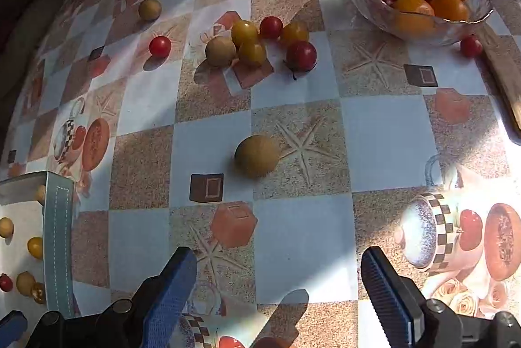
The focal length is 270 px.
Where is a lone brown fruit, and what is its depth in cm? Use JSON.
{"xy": [256, 154], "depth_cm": 15.8}
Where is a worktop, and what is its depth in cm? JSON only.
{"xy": [302, 232], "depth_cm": 16.5}
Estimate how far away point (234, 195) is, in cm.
17.8
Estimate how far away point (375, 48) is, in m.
0.184
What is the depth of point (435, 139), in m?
0.161
